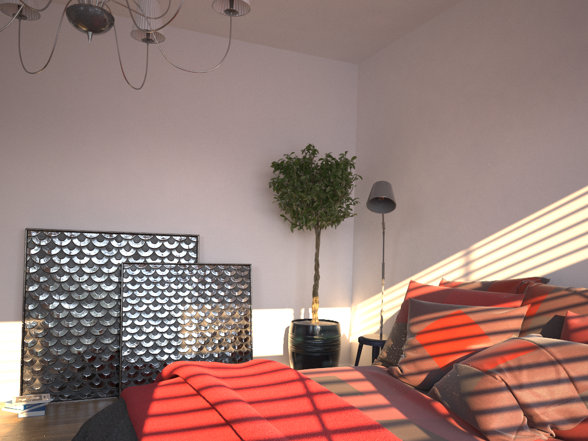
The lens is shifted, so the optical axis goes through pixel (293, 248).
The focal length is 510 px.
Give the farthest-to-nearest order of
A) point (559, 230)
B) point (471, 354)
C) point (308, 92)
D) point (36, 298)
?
point (308, 92) → point (36, 298) → point (559, 230) → point (471, 354)

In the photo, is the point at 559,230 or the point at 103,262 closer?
the point at 559,230

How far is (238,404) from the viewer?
1601 millimetres

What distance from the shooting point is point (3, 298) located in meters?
3.63

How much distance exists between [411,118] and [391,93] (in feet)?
1.26

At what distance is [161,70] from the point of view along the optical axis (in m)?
4.07

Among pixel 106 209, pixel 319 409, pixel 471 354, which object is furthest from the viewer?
pixel 106 209

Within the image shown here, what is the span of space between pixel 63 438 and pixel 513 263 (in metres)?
2.86

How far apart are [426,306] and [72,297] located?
8.33 feet

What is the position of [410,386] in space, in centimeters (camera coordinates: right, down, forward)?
(56, 66, 242)

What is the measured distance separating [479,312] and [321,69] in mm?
2969

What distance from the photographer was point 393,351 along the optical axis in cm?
284

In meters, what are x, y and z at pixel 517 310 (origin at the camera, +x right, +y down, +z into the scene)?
(1.08, 0.30, 2.47)

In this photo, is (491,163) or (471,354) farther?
(491,163)

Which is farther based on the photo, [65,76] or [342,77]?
[342,77]

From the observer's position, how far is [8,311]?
364cm

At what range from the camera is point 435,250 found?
373 cm

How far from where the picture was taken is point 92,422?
2.22 metres

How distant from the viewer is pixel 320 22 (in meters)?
3.94

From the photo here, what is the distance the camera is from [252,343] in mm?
4405

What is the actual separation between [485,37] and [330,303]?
2.52 m

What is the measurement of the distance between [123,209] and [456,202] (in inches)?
98.4

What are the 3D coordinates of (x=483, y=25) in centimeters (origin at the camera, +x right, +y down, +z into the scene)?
(125, -147, 335)
